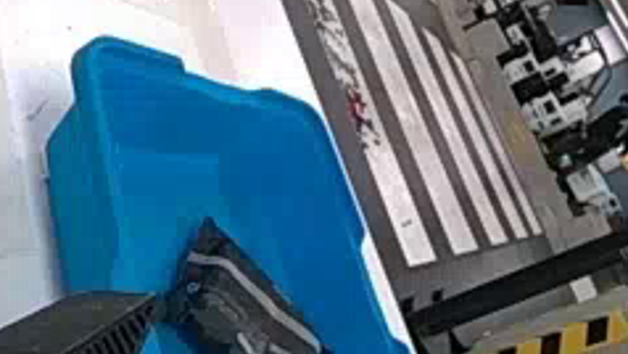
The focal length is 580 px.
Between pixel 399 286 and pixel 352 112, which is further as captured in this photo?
pixel 352 112

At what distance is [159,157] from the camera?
415 mm

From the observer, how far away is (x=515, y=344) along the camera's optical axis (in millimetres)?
2334

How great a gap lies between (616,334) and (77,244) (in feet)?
7.443

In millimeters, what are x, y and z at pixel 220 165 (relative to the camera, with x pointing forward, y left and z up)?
(469, 74, 10)

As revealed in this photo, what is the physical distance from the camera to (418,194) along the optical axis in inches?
128.06

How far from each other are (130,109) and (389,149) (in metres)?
2.869

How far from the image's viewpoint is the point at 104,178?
0.273 m

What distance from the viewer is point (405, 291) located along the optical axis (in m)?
2.559

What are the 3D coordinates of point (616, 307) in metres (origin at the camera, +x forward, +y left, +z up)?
(2.202, -1.193, -0.517)

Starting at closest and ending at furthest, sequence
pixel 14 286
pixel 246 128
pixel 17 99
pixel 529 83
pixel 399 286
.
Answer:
pixel 14 286, pixel 17 99, pixel 246 128, pixel 399 286, pixel 529 83

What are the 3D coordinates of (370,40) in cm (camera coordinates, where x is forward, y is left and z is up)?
(378.2, -38.6, 91.7)

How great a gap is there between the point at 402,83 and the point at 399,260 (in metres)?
1.737

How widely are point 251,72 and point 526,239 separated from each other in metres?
5.202

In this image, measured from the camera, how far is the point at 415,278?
2710mm

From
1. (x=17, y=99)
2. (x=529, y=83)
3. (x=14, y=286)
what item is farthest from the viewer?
(x=529, y=83)

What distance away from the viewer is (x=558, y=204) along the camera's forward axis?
7229 mm

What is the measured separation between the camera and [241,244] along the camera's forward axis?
0.460 m

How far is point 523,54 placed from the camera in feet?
29.770

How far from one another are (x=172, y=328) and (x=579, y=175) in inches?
378.75

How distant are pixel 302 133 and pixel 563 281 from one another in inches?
52.95

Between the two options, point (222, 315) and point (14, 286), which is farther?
point (222, 315)

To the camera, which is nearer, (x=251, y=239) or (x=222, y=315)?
(x=222, y=315)
